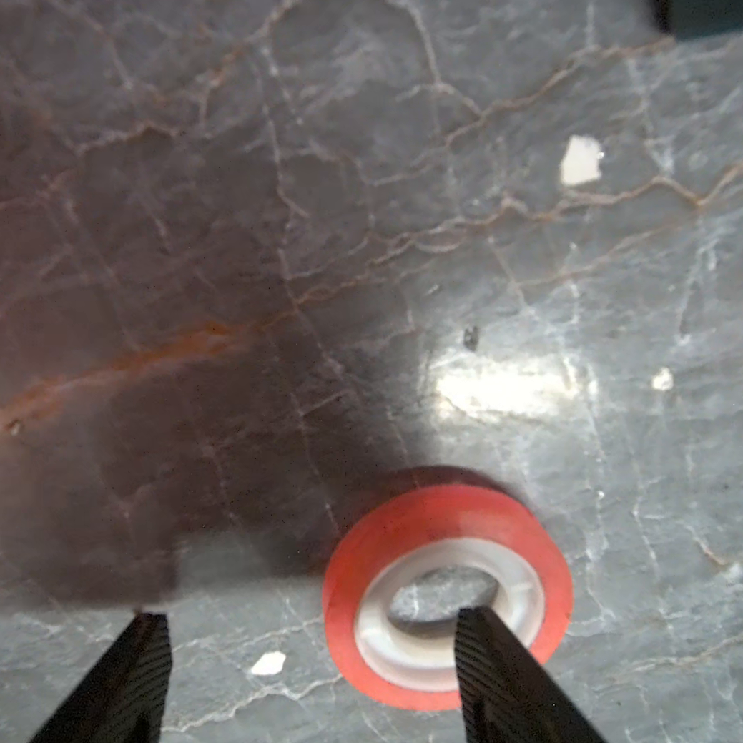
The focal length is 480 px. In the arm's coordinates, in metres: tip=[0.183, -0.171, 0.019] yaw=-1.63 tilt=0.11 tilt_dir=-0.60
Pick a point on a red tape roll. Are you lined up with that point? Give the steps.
Red tape roll: at (445, 521)
Going straight down, the gripper lands at: (311, 594)
Gap right in the image ~ 0.027 m
Gap up in the image ~ 0.021 m
Image right, in the arm's axes = (cos(yaw), sin(yaw)) = (cos(-1.63), sin(-1.63)) = (-0.059, -0.998)
Image up, in the arm's axes = (-sin(yaw), cos(yaw)) = (0.998, -0.059)
Move = gap right * image right + gap up * image up = 0.027 * (-0.059, -0.998) + 0.021 * (0.998, -0.059) = (0.019, -0.028) m
New position = tip + move = (0.183, -0.171) + (0.019, -0.028) = (0.202, -0.199) m
Distance to move = sqrt(0.019**2 + (-0.028)**2) = 0.034 m
Lined up (within 0.02 m)? 0.034 >= 0.02, so no
